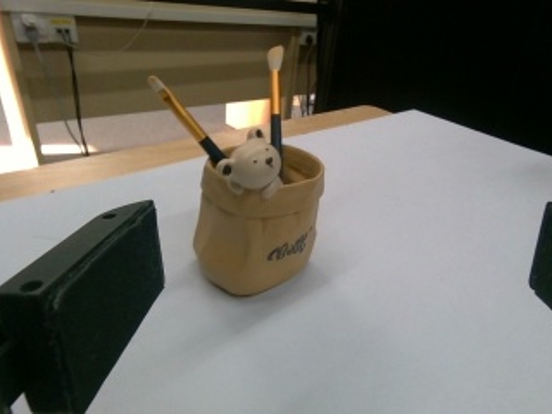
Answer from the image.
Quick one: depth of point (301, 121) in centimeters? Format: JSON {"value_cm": 61.0}
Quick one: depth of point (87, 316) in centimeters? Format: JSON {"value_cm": 6.6}
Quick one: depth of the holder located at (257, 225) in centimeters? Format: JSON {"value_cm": 21.7}
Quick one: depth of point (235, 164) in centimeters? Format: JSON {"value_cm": 19.3}
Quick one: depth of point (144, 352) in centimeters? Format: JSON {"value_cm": 20.5}
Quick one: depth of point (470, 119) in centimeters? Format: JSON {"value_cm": 106.0}
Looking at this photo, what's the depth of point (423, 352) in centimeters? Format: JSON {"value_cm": 21.5}
